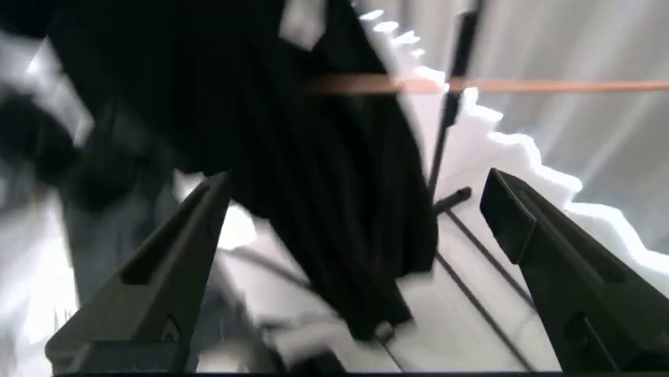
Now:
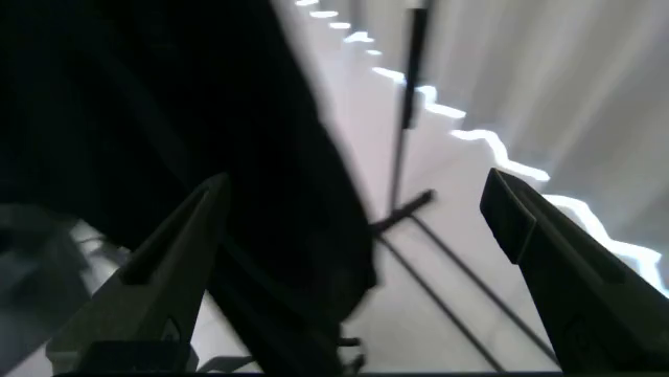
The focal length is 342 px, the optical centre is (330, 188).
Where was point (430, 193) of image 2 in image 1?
[465, 191]
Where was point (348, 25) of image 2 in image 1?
[396, 25]
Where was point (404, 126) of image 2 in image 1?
[447, 124]
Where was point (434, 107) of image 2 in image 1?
[474, 108]
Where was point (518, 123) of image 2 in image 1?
[560, 127]
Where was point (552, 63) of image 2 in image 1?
[599, 69]
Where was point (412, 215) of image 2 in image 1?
[449, 210]
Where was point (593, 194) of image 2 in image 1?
[633, 202]
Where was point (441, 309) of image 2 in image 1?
[468, 300]
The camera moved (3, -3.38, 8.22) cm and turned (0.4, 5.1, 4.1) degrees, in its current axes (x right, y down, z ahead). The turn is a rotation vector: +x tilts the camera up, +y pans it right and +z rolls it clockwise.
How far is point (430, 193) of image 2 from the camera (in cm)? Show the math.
Match in image 1: (465, 191)
Lens distortion: small
Corrected for the turn = (465, 191) rotated by (-0.4, -5.1, -4.1) degrees = (431, 185)
Shift in y = 185 − 193 = -8 px, too small to triangulate
Depth ≈ 126.4 cm
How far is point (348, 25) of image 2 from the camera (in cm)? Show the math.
Match in image 1: (396, 25)
Lens distortion: small
Corrected for the turn = (396, 25) rotated by (-0.4, -5.1, -4.1) degrees = (353, 27)
Shift in x = 353 − 348 = 5 px, too small to triangulate
Depth ≈ 194.4 cm
